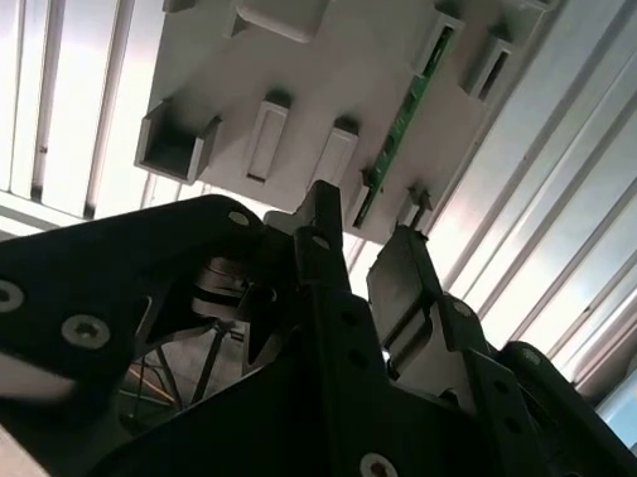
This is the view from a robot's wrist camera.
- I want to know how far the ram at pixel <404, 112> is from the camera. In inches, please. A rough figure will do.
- Roughly 12 inches.
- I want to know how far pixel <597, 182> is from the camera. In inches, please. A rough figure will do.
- Roughly 14 inches.
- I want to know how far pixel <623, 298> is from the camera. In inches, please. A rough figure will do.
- Roughly 15 inches.
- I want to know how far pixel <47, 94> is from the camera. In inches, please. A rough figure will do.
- Roughly 13 inches.
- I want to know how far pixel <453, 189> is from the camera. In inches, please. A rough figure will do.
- Roughly 14 inches.
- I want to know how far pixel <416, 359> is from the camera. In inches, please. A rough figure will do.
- Roughly 5 inches.
